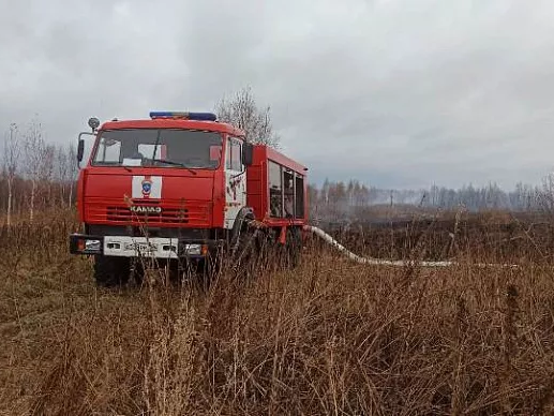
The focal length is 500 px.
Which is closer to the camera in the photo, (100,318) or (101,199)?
(100,318)

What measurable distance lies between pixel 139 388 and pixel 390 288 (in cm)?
192

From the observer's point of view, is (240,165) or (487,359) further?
(240,165)

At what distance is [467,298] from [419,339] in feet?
2.28

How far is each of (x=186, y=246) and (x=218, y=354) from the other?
3702 millimetres

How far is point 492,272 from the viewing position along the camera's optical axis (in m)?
4.28

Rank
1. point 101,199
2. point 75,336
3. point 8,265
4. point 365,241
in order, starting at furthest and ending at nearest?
point 8,265 > point 101,199 > point 365,241 > point 75,336

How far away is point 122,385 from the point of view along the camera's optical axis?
9.87 feet

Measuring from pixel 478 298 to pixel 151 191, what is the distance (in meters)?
4.83

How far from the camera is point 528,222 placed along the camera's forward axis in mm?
4943

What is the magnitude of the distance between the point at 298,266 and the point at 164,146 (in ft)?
11.6

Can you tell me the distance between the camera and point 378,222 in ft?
18.8

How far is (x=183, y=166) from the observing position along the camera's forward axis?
24.3 ft

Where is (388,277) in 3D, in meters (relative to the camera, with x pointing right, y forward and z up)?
(0.93, 4.12, -0.58)

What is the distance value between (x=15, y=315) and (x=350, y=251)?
402cm

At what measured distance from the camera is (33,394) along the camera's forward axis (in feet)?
10.3

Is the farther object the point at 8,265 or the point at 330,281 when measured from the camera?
the point at 8,265

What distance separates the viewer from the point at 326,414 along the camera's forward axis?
8.93 ft

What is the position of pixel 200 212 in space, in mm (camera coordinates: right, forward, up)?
(-1072, 7167, -69)

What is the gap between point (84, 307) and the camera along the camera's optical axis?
6.32m

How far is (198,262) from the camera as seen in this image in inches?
283

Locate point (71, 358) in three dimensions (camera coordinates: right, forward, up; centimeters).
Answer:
(-128, 321, -94)

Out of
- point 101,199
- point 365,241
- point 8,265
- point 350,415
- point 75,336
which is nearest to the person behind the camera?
point 350,415
